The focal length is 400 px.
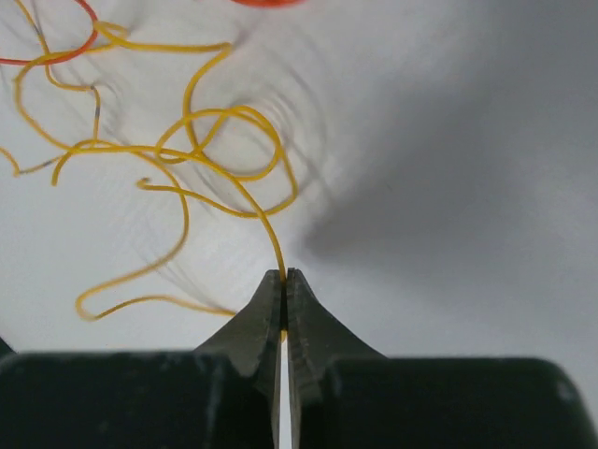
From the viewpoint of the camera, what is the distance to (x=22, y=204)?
22.0cm

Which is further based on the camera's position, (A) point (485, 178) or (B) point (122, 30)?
(B) point (122, 30)

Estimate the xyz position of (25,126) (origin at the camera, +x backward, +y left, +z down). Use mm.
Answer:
(-192, 134, -48)

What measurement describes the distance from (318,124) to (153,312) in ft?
0.465

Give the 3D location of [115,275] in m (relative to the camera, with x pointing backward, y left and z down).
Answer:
(-0.215, 0.100, 0.028)

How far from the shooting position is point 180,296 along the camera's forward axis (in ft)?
0.661

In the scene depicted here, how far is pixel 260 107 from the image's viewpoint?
5.60 inches

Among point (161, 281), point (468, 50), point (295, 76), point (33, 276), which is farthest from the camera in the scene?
point (33, 276)

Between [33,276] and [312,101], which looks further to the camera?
[33,276]

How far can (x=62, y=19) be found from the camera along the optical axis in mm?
158

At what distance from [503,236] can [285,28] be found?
9.6cm

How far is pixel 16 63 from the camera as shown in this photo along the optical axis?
17.7 centimetres

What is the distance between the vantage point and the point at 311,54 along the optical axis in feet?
0.421

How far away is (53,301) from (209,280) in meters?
0.132

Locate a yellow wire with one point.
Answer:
[261,210]

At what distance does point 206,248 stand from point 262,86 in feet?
0.254

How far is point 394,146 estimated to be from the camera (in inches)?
5.15

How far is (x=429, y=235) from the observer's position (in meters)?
0.139
